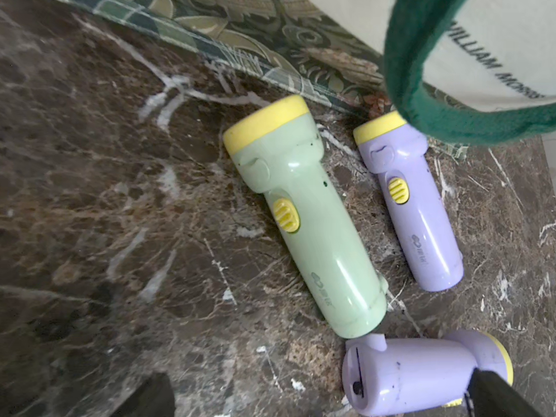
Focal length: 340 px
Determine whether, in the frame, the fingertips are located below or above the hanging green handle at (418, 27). Below
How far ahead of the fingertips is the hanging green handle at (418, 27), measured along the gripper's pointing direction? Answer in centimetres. Approximately 2.8 cm
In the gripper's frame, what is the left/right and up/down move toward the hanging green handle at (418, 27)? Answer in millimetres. Right 24 mm; up 86 mm
